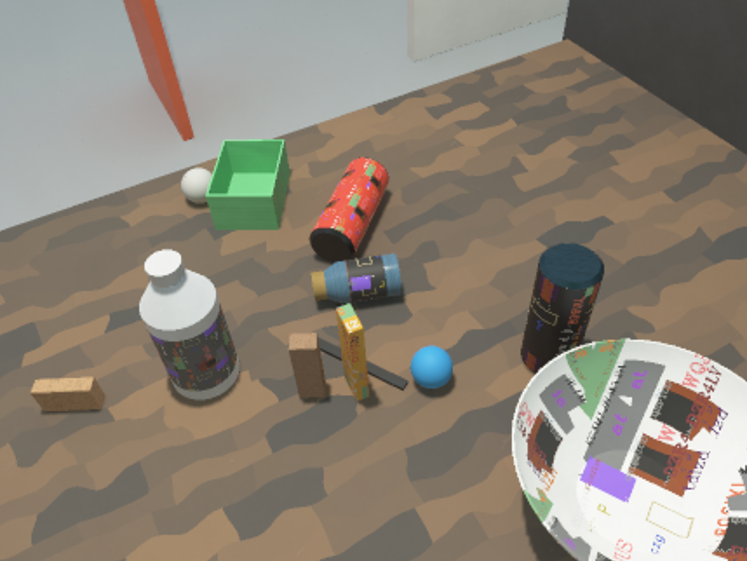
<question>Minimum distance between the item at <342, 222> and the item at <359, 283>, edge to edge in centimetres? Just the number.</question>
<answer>1.6</answer>
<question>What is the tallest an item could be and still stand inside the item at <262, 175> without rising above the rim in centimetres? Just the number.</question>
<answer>5.1</answer>
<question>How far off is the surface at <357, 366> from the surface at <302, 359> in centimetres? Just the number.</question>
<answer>4.9</answer>
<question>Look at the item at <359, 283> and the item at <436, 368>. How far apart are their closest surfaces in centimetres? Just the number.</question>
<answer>8.0</answer>
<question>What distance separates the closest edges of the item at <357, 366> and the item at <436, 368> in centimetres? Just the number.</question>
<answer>4.2</answer>
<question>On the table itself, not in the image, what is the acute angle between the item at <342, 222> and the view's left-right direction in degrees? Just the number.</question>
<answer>72</answer>
